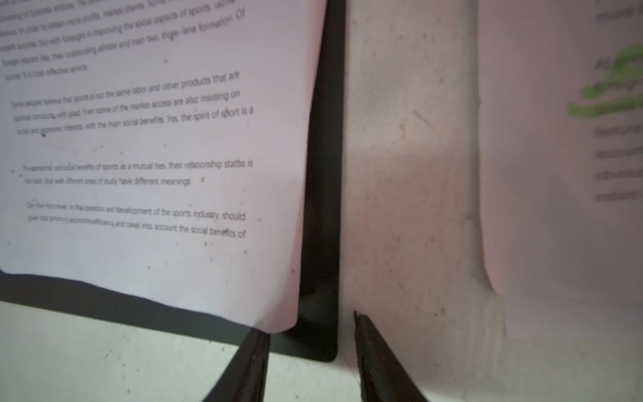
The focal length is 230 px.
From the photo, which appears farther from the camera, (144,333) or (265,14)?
(144,333)

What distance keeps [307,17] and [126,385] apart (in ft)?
0.677

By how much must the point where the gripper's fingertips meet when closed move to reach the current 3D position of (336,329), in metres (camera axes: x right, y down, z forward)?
(0.012, 0.003, 0.005)

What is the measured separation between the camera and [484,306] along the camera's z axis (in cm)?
8.7

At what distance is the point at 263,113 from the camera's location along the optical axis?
0.302 feet

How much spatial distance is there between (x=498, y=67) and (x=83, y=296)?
0.222 metres

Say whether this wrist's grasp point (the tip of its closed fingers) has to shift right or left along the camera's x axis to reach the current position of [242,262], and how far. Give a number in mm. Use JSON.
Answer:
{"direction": "left", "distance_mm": 30}

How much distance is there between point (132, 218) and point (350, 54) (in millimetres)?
123

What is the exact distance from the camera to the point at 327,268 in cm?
9.7

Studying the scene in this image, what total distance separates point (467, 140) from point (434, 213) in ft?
0.088

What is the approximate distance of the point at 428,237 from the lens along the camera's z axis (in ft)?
0.288

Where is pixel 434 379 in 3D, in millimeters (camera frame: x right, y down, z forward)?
(52, 71, 95)

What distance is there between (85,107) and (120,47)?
3.4 centimetres

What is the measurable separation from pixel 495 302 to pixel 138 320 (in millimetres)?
171

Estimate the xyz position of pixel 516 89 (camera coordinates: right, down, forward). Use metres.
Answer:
(0.069, -0.035, 0.076)

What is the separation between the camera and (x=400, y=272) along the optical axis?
92 mm

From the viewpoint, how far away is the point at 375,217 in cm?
9.1

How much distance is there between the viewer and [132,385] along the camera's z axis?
0.437 ft

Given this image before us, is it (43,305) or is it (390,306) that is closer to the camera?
(390,306)

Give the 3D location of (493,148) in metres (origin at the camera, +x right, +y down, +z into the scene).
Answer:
(0.064, -0.017, 0.079)

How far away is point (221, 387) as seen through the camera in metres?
0.060

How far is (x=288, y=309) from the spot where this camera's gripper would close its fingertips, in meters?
0.013

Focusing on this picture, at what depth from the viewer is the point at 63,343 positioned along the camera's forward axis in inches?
5.55

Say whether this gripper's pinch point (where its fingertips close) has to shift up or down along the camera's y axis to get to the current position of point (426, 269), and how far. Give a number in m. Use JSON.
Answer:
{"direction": "up", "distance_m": 0.024}
